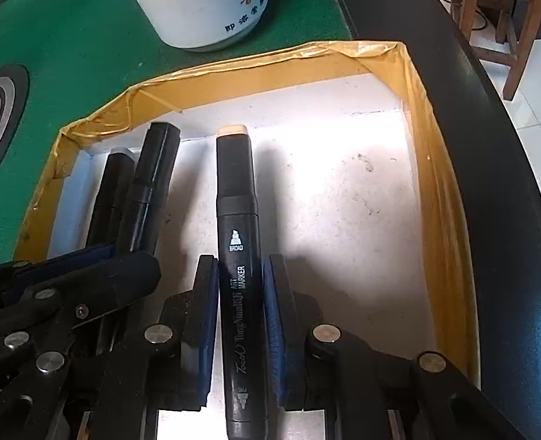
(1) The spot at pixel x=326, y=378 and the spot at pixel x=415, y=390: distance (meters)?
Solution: ~0.021 m
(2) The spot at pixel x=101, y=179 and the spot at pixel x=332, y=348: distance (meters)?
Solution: ~0.158 m
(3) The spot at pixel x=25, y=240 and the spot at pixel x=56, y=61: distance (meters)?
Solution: ~0.214 m
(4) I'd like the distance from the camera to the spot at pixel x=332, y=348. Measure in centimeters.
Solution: Looks like 8.0 cm.
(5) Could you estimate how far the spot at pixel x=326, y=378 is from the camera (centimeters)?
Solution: That's 7.7 cm.
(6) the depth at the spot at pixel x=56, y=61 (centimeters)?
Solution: Roughly 26.7 cm from the viewpoint.
